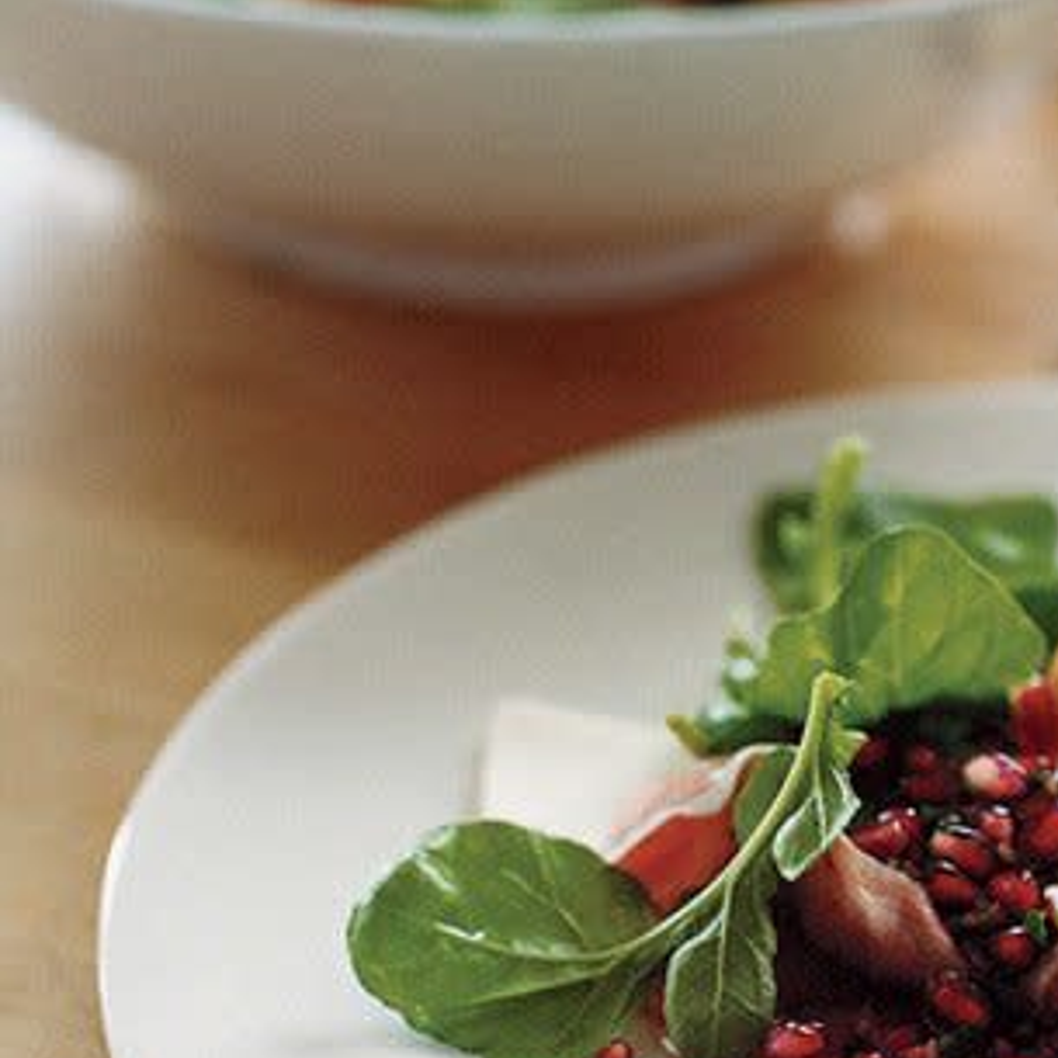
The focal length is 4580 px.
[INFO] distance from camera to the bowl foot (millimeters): 833
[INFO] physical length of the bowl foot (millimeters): 117
